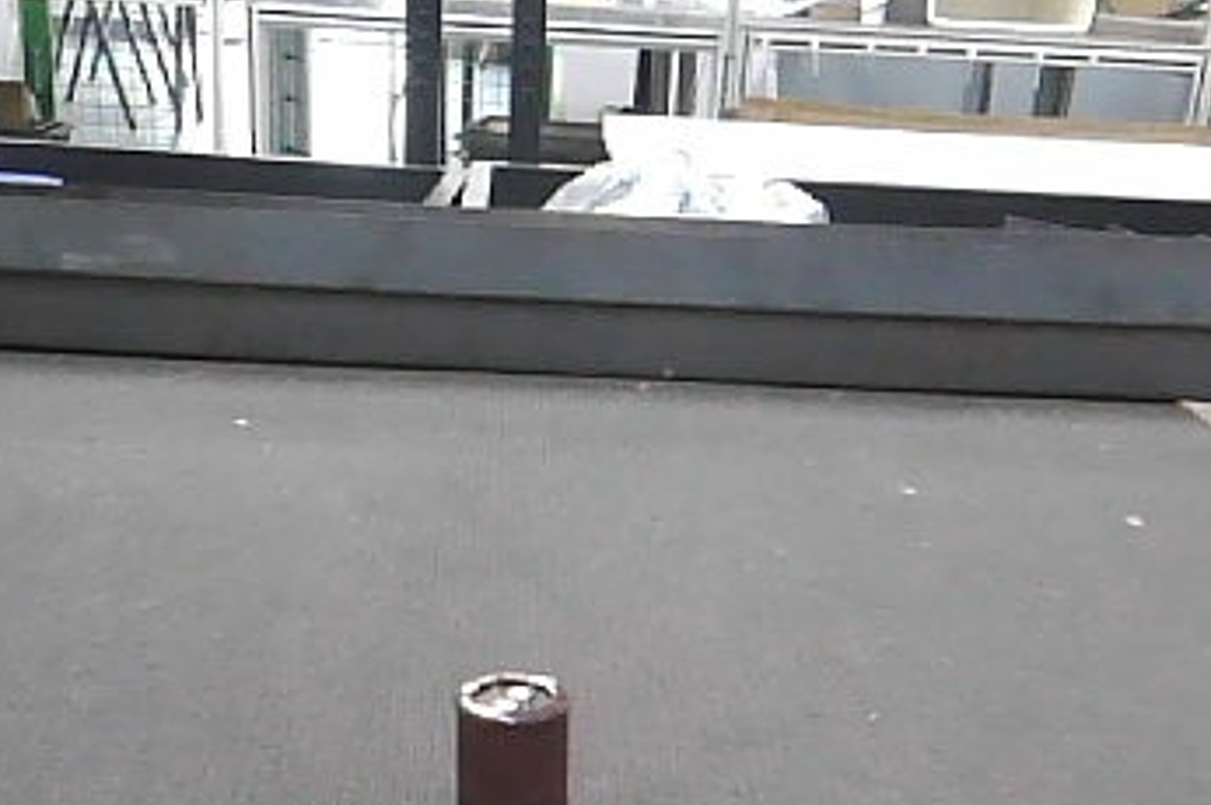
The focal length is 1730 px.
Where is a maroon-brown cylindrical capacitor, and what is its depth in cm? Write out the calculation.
Location: (512, 715)
Edge pixels: (460, 766), (565, 766)
Size in pixels = 565 - 460 = 105 px
Physical size ~ 2.7 cm
Depth = focal length * physical size / size in pixels = 1730 * 2.7 / 105 = 44.5 cm
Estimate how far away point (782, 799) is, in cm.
49.7
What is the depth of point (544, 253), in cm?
91.7
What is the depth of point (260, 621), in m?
0.598
